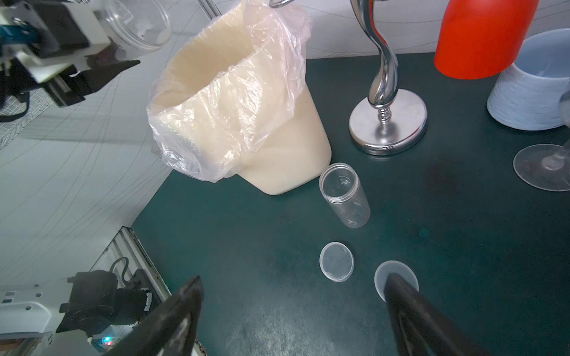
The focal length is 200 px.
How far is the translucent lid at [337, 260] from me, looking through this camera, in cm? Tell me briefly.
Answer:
Roughly 33.0 centimetres from the viewpoint.
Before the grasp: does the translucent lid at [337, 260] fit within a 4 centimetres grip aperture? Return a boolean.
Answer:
False
